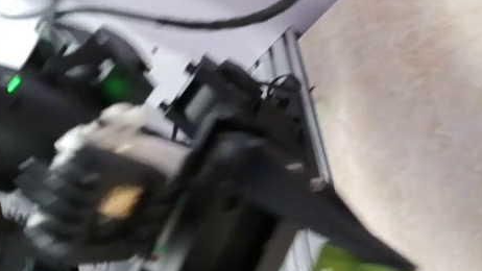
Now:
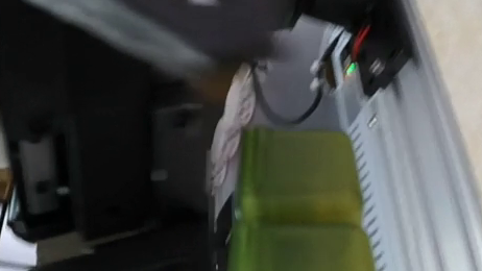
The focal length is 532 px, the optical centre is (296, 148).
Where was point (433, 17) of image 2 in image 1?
[340, 165]
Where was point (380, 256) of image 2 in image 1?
out of view
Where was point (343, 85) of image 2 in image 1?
hidden
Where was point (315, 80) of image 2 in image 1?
hidden
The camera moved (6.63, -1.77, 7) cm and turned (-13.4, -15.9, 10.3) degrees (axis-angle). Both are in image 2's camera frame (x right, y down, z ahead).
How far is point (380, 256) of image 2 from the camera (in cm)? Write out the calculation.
Match in image 1: out of view, so can't triangulate
Depth by eye ≈ 41.2 cm
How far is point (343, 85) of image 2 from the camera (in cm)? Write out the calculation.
Match in image 1: hidden, so can't triangulate
Depth by eye ≈ 53.5 cm
